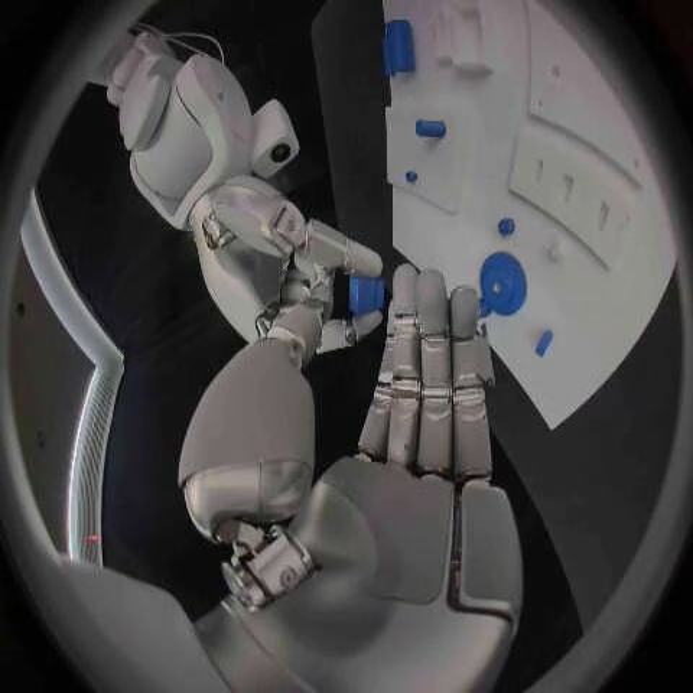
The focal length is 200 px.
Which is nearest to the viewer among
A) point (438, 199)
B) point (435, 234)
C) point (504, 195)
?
point (504, 195)

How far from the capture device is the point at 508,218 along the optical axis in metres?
0.147

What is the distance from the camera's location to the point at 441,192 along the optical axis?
211 millimetres

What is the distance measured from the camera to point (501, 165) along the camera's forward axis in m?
0.128

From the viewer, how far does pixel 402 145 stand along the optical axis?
228mm

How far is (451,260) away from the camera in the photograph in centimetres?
25.8

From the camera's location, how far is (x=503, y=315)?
192 mm

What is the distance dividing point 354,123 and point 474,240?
1.131 ft

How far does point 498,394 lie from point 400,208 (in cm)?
30.2

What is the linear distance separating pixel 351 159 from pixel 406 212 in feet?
0.762

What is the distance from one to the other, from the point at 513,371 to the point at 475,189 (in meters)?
0.187

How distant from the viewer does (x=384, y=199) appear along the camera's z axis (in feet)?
1.193

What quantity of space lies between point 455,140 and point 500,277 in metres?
0.132

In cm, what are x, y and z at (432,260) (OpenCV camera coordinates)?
(13.8, -11.4, 30.0)

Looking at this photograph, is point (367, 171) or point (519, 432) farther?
point (367, 171)

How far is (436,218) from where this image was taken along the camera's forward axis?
251 millimetres

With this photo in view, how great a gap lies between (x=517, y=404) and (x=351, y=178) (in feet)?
1.768

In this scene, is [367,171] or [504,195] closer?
[504,195]

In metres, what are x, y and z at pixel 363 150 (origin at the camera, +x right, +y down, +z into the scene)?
(0.031, -0.343, 0.353)

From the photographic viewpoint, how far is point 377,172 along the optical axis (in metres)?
0.344

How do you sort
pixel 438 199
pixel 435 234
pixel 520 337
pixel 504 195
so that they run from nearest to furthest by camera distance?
pixel 504 195 → pixel 520 337 → pixel 438 199 → pixel 435 234

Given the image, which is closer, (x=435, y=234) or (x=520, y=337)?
(x=520, y=337)

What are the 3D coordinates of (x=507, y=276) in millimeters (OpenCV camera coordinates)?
(168, -59, 165)
